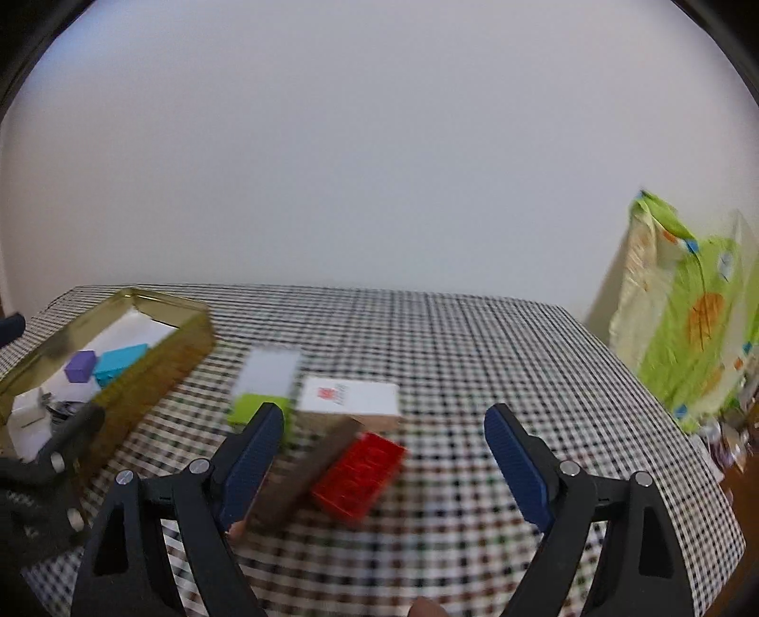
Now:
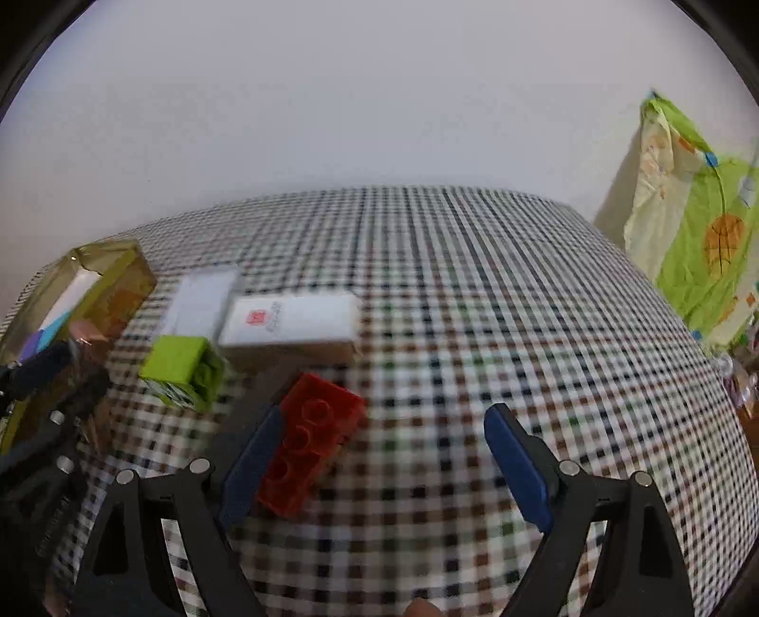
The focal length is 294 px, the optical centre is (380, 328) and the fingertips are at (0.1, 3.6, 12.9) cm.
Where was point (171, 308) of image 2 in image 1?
[243, 371]
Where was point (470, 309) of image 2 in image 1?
[476, 398]
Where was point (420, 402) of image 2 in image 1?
[440, 458]
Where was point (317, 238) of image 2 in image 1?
[358, 335]
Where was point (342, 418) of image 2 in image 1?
[391, 462]
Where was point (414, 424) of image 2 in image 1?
[437, 471]
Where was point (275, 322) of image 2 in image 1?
[341, 398]
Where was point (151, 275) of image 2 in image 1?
[213, 337]
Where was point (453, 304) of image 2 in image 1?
[464, 394]
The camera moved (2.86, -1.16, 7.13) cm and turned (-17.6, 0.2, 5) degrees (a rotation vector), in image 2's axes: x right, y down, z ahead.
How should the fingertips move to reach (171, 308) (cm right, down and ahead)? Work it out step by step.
Same point in image 1: (243, 371)
Lens distortion: too large to triangulate
Estimated depth ≈ 16.8 cm
Right of the camera ≈ -14.7 cm
Down from the camera ≈ -1.5 cm
From the fingertips = (right, down, depth) - fingertips = (-14.7, -1.5, 16.8) - (0.1, 3.6, 12.9) = (-14.8, -5.1, 3.9) cm
If I closed now, would that point be between the fingertips? no
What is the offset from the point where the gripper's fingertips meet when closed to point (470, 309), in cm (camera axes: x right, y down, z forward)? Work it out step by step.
Same point in image 1: (476, 398)
Lens distortion: too large to triangulate
Estimated depth ≈ 20.1 cm
Right of the camera ≈ 6.4 cm
Down from the camera ≈ -1.4 cm
From the fingertips = (right, down, depth) - fingertips = (6.4, -1.4, 20.1) - (0.1, 3.6, 12.9) = (6.3, -5.0, 7.2) cm
If I closed now, would that point be between the fingertips? no
